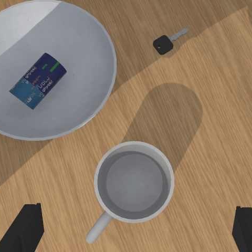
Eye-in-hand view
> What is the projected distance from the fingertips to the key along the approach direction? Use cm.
approx. 25.0 centimeters
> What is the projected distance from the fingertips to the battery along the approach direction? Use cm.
approx. 18.0 centimeters
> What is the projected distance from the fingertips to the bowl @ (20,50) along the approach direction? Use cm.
approx. 23.0 centimeters
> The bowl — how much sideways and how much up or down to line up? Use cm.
left: 15.2 centimeters / up: 7.2 centimeters
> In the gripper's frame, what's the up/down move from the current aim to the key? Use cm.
up: 8.1 centimeters
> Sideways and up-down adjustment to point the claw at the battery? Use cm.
left: 11.5 centimeters / up: 4.2 centimeters
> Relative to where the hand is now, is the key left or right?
right
